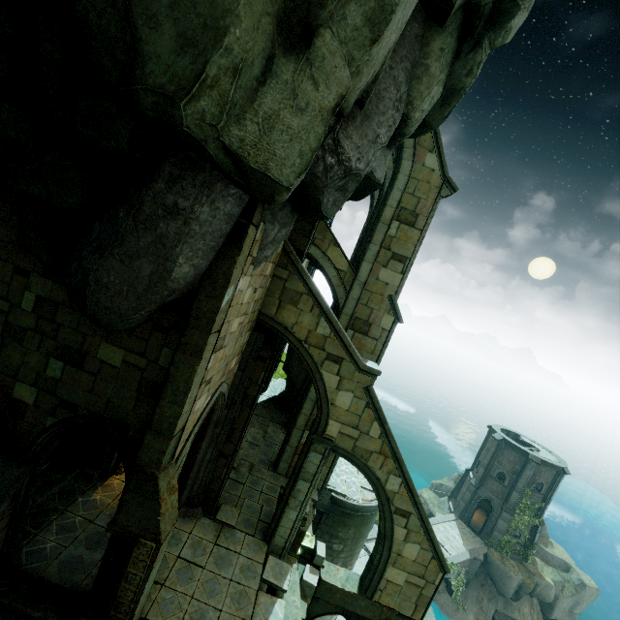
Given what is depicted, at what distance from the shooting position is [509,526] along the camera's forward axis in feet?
96.5

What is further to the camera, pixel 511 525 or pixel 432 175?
pixel 511 525

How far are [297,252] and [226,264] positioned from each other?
4485mm

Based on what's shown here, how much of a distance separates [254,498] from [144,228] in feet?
40.3

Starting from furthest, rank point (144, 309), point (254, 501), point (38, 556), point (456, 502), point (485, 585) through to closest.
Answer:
point (456, 502), point (485, 585), point (254, 501), point (38, 556), point (144, 309)

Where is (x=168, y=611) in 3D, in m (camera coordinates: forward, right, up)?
(8.17, -3.74, -7.95)

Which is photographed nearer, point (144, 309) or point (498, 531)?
point (144, 309)

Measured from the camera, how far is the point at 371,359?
14633 millimetres

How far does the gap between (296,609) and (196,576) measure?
3383 mm

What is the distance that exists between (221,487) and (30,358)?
300 inches

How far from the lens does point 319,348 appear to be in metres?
10.4

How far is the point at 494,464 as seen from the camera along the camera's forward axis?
3153 cm

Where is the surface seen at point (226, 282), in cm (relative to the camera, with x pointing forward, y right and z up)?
(631, -171, 56)

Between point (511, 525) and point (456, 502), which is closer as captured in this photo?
point (511, 525)

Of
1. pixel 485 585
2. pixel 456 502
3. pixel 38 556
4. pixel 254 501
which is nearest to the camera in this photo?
pixel 38 556

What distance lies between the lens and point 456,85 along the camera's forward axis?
7824 millimetres

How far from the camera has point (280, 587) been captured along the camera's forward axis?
9.98 metres

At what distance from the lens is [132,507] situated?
22.2ft

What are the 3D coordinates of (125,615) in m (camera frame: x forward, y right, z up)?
(7.00, -4.17, -6.90)

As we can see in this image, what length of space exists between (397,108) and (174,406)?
815 centimetres

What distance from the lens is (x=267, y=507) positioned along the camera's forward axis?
42.2 feet

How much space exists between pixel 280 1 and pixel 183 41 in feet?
4.70

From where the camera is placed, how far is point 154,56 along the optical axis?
4082mm
